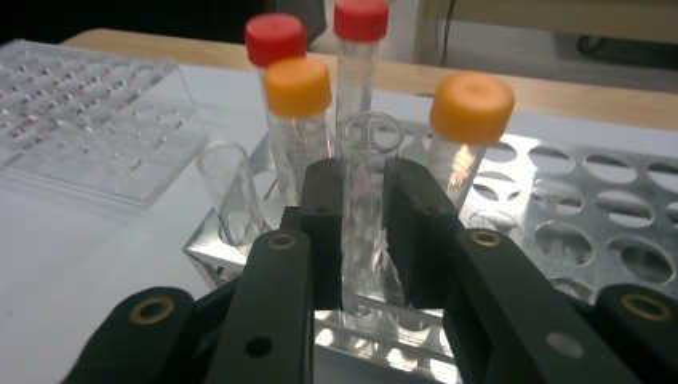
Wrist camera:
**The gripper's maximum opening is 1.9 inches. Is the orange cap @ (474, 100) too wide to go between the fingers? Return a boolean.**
False

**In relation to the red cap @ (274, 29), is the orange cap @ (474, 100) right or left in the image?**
Right

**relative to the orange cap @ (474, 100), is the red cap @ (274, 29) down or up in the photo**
Up

